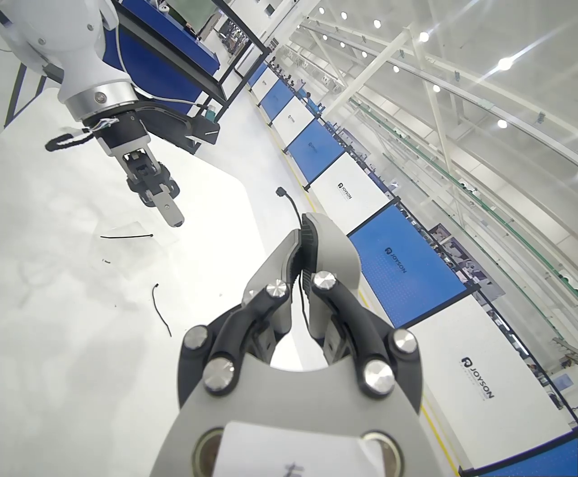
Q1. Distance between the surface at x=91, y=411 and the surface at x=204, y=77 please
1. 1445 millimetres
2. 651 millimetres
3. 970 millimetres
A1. 1.

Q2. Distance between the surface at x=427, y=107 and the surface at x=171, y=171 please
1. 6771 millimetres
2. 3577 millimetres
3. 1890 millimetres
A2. 1.

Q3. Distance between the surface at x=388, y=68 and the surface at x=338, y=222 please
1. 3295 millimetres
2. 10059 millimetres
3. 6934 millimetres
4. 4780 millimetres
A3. 4.

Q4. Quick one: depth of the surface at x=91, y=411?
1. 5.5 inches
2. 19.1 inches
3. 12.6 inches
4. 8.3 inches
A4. 4.

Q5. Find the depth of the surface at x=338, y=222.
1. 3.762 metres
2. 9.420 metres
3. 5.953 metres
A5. 1.

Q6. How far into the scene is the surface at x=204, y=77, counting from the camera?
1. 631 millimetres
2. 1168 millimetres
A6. 2.

